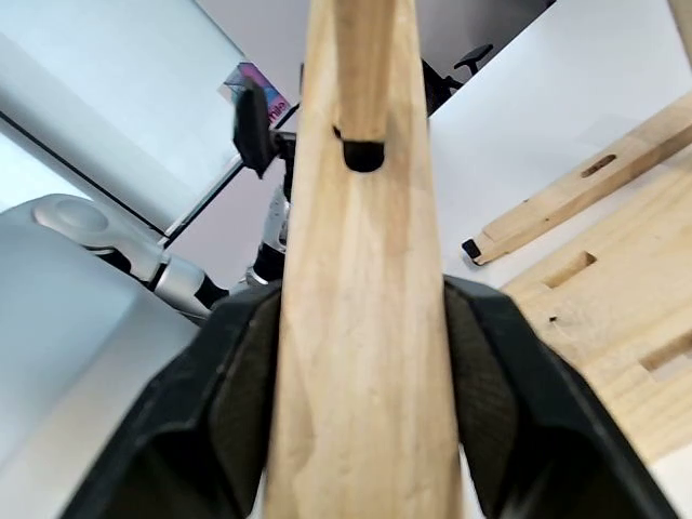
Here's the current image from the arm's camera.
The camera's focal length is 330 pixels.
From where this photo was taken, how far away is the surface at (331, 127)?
about 10.2 cm
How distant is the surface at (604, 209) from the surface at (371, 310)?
about 28.8 cm
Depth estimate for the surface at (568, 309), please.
about 21.9 cm
